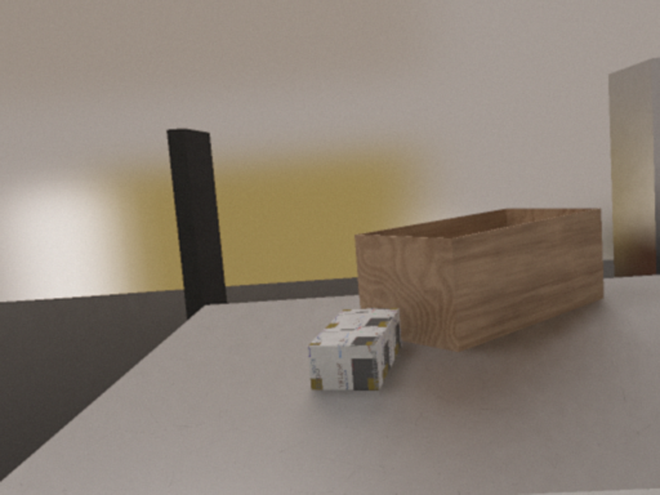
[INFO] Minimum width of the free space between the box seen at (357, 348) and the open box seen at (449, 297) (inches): 0.6
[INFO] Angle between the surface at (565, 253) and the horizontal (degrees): 90
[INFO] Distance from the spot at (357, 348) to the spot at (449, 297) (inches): 6.4
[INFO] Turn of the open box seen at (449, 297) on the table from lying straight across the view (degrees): 40
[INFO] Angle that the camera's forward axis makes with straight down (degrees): 83
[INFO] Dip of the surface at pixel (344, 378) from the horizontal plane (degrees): 90
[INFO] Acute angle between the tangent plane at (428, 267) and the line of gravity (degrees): 0
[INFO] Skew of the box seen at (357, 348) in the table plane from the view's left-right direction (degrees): 76
